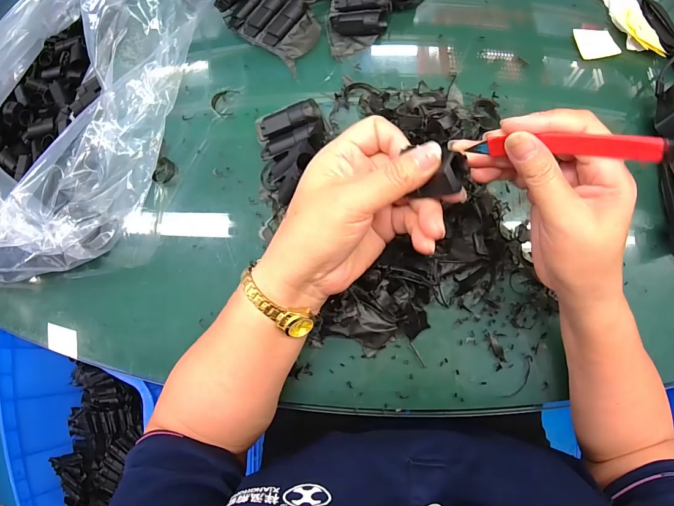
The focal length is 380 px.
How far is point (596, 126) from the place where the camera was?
0.157 metres

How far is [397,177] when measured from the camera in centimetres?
20.9

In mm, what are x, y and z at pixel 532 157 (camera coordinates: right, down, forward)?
(103, -50, 176)

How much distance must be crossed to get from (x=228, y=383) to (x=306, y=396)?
0.097 m

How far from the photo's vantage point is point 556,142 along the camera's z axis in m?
0.173

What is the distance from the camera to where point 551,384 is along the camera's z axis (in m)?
0.293

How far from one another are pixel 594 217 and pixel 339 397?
0.255 metres

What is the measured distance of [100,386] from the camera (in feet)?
2.304

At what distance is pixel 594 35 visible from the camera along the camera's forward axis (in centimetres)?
30.9

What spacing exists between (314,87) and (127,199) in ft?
0.787

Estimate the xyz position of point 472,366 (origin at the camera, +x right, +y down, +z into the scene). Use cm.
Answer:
(11.7, 10.2, 30.9)

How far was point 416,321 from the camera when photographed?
0.312 m

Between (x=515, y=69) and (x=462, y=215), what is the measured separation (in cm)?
52.3

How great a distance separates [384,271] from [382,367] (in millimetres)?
88

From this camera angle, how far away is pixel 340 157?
229 mm

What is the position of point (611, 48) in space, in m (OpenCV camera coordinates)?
(0.314, -0.234, 0.302)

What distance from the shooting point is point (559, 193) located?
0.568 feet
